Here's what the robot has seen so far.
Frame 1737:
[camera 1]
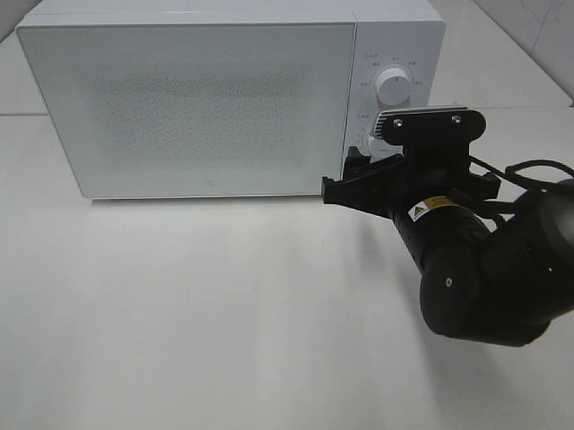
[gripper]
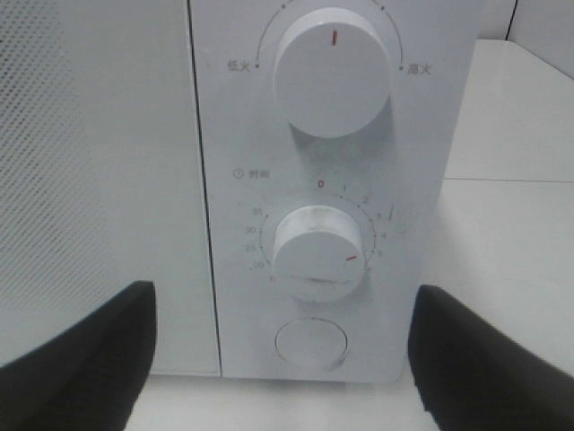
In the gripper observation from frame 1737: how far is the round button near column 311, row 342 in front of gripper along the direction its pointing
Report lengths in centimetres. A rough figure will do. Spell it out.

Eight centimetres.

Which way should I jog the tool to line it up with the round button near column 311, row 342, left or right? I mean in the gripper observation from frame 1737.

Right.

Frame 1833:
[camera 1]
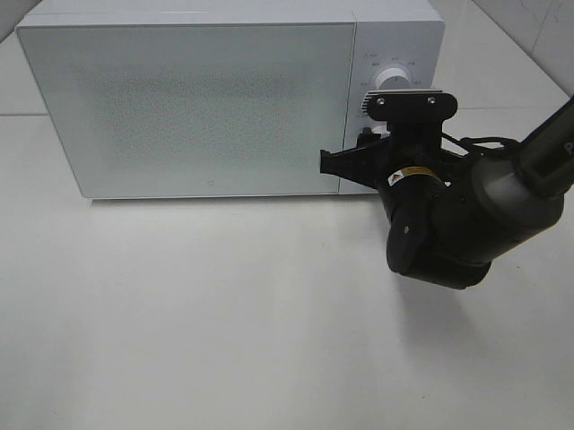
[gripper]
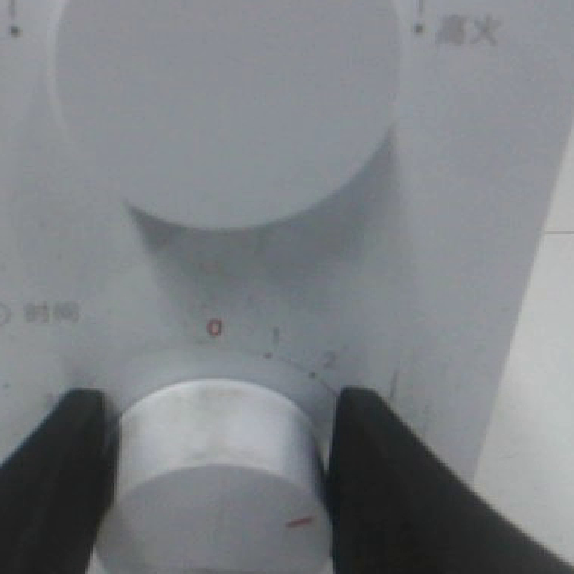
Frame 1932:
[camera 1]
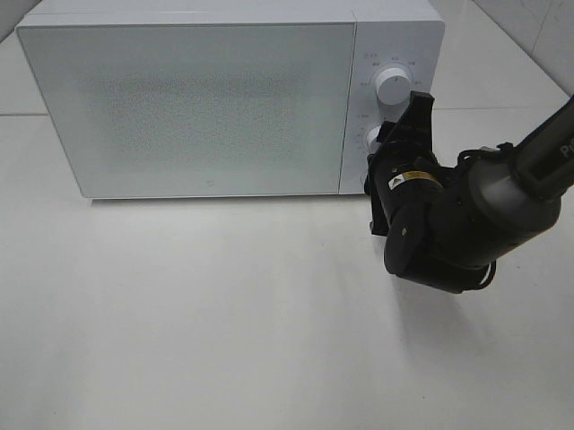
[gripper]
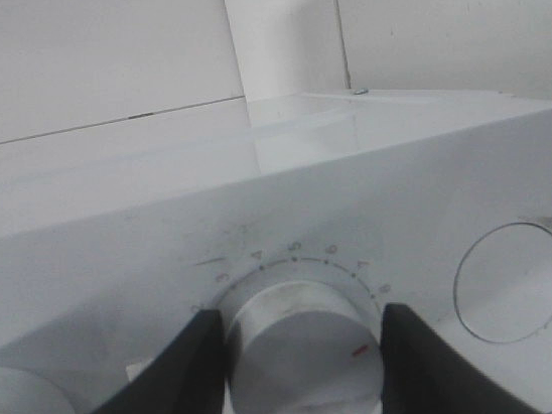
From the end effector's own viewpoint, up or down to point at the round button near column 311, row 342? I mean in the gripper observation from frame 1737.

Down.

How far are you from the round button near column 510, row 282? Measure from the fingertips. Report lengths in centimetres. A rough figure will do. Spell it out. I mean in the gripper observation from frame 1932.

Six centimetres.

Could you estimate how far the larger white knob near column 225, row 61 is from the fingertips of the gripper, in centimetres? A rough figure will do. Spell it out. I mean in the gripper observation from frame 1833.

Seven centimetres.

